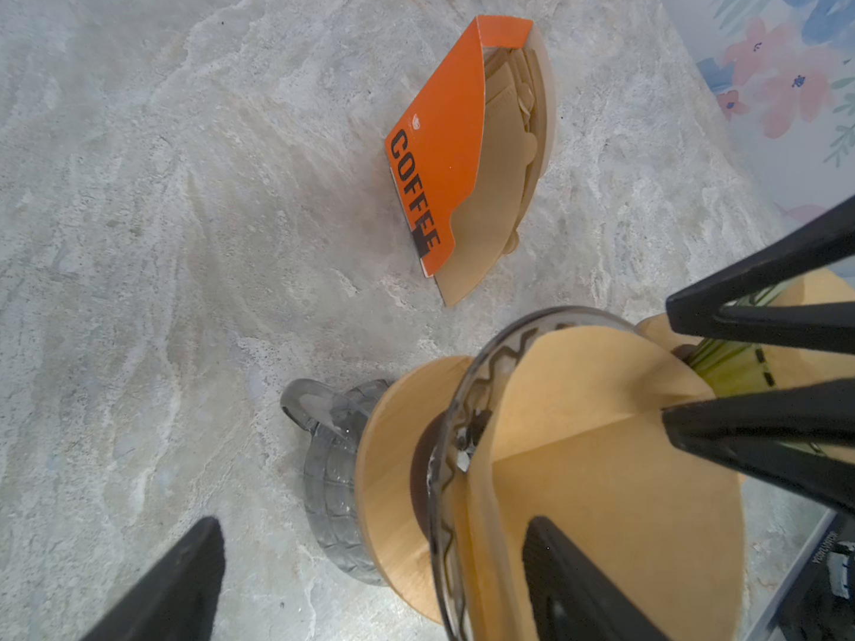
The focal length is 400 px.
Q: Going 10 millimetres along the direction the fingers point: short of the brown paper coffee filter at pixel (670,505) still? Return a boolean.
A: true
Q: fingers -> the orange pack at pixel (468,144): lateral, vertical, depth?
A: right 58 millimetres; up 62 millimetres; forward 198 millimetres
Q: How far must I translate sideways so my jaws align with the brown paper coffee filter at pixel (670,505)?
A: right 94 millimetres
